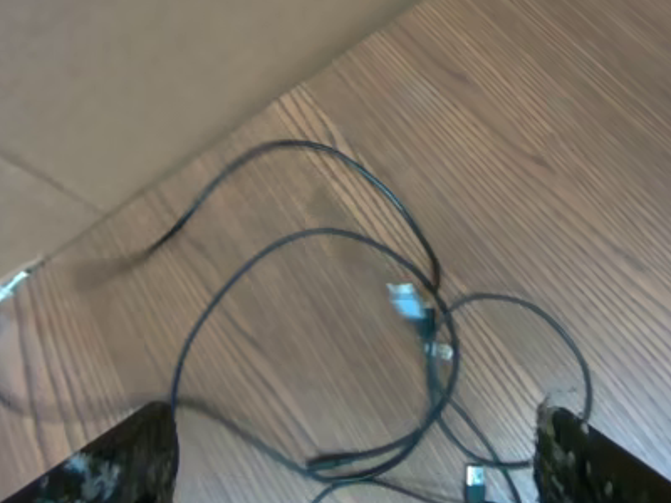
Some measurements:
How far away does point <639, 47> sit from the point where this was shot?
462 mm.
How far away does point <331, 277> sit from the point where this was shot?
463 mm.
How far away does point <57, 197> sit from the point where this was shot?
475 mm.
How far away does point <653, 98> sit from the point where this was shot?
446 mm.
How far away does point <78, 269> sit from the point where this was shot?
520 mm.
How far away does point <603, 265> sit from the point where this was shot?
417 mm.
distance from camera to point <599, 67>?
464 mm.
